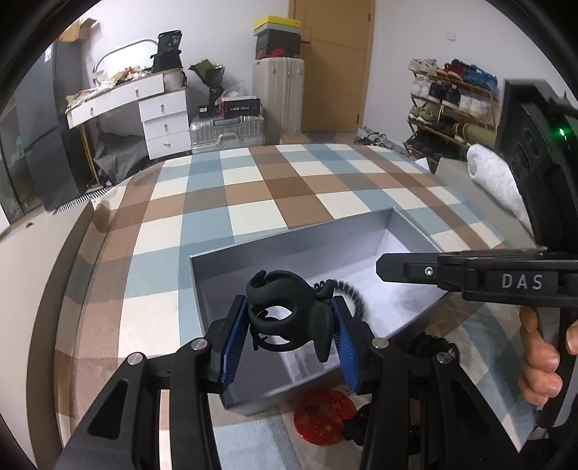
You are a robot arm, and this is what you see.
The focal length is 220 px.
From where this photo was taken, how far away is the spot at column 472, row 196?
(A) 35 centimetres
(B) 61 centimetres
(A)
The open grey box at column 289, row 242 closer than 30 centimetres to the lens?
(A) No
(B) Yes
(B)
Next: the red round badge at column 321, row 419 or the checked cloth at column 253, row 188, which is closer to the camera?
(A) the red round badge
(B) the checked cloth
(A)
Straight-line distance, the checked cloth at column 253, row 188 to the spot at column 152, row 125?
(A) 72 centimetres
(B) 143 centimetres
(B)
